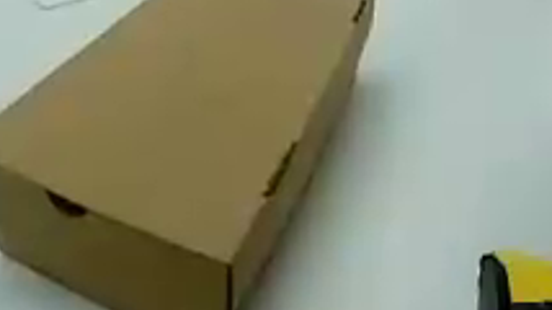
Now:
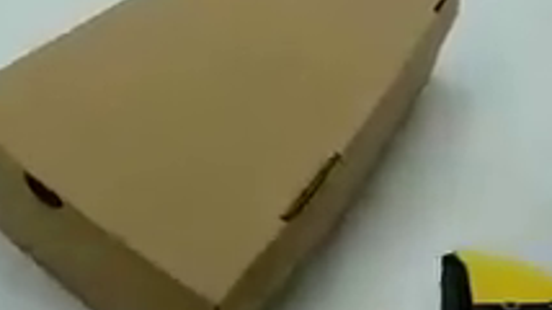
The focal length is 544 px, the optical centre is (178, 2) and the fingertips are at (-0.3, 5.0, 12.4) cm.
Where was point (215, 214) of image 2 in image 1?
[209, 199]
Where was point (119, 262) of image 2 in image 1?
[132, 254]
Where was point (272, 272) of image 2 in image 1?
[262, 238]
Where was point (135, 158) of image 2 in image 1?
[135, 168]
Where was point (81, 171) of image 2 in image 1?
[95, 182]
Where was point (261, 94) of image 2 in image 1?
[225, 105]
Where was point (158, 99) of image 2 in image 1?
[143, 120]
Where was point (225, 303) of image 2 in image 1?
[234, 262]
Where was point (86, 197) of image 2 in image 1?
[103, 202]
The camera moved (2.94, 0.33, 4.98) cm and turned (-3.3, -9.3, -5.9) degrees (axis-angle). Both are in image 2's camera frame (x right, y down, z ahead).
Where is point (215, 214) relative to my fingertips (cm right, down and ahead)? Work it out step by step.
Match in image 1: (209, 199)
Lens distortion: noticeable, but triangulation still works here
Corrected for the turn = (209, 199) rotated by (3.3, 9.3, 5.9) degrees = (279, 174)
Shift in x = 279 - 215 = 64 px
Pixels from centre = 279 - 178 = 101 px
Depth = (focal length × move right - pixels from centre × move ahead) / shift = (544 × 2.94 - 101 × 4.98) / 64 = (1599.36 - 502.98) / 64 = 1096.38 / 64 = 17.1 cm
Right of the camera ≈ 1.2 cm
Down from the camera ≈ 7.1 cm
Offset = (right, down, depth) - fingertips = (1.2, 7.1, 17.1) - (-0.3, 5.0, 12.4) = (1.5, 2.1, 4.7) cm
If I closed now, would that point be between the fingertips? no
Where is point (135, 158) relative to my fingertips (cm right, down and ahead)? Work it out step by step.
Match in image 1: (135, 168)
Lens distortion: small
Corrected for the turn = (135, 168) rotated by (3.3, 9.3, 5.9) degrees = (208, 133)
Shift in x = 208 - 135 = 73 px
Pixels from centre = 208 - 178 = 30 px
Depth = (focal length × move right - pixels from centre × move ahead) / shift = (544 × 2.94 - 30 × 4.98) / 73 = (1599.36 - 149.4) / 73 = 1449.96 / 73 = 19.9 cm
Right of the camera ≈ -1.6 cm
Down from the camera ≈ 5.9 cm
Offset = (right, down, depth) - fingertips = (-1.6, 5.9, 19.9) - (-0.3, 5.0, 12.4) = (-1.3, 0.9, 7.5) cm
If I closed now, would that point be between the fingertips? no
